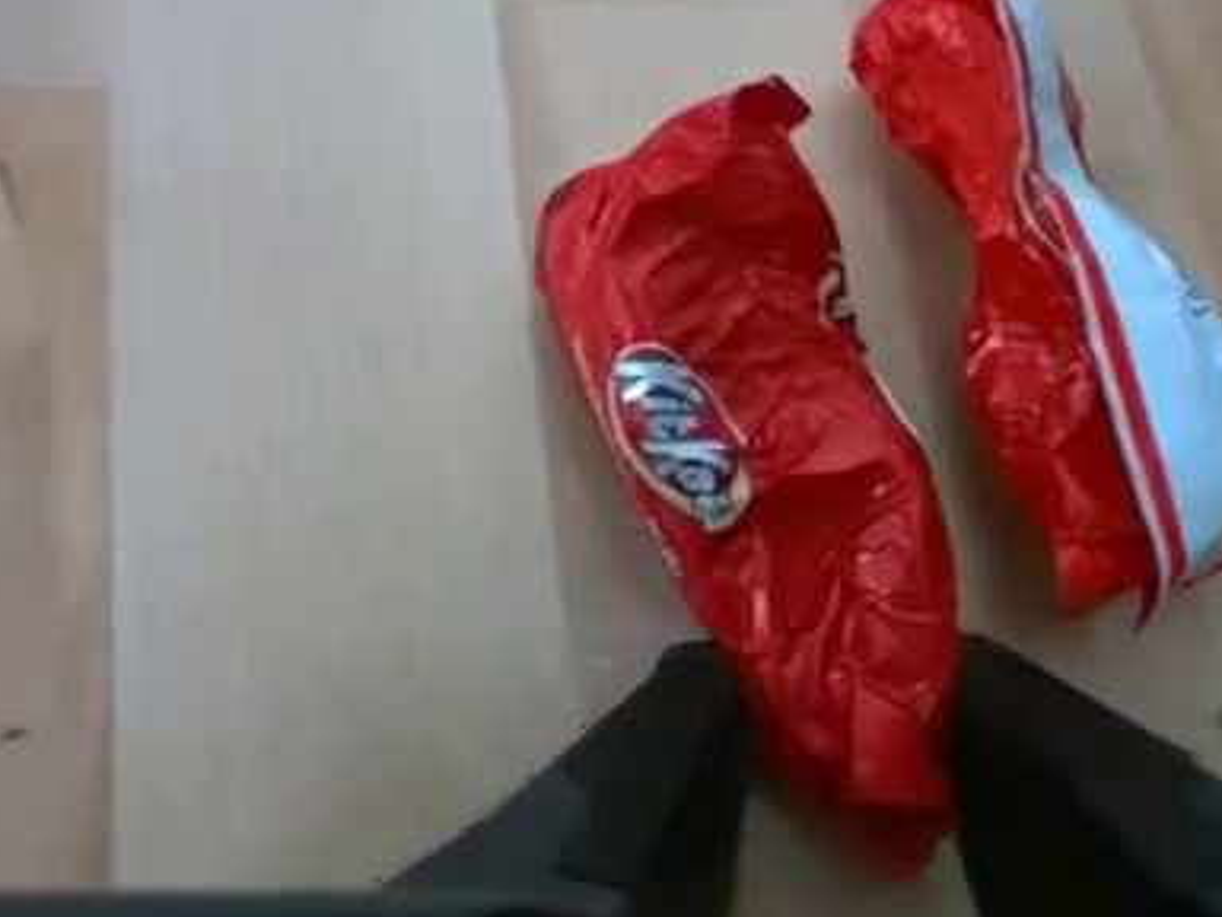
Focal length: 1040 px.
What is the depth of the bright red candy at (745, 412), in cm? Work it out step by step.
Physical size ≈ 7.5 cm
Edges: (652, 134), (901, 874)
Size in pixels = √((901 − 652)² + (874 − 134)²) = 781 px
Distance from the camera = focal length × physical size / size in pixels = 1040 × 7.5 / 781 = 10.0 cm
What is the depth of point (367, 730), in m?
0.100
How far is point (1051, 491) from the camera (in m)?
0.102
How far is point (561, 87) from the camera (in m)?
0.124
